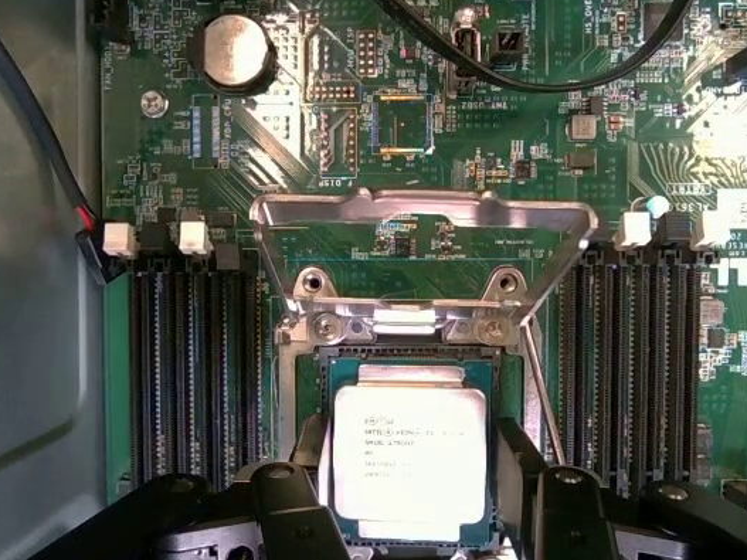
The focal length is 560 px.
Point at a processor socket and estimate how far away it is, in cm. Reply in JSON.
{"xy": [410, 426], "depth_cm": 15.4}
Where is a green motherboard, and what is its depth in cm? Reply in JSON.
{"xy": [362, 109], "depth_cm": 16.1}
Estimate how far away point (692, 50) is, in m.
0.16
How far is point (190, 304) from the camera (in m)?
0.16
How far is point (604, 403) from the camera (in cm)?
15.8
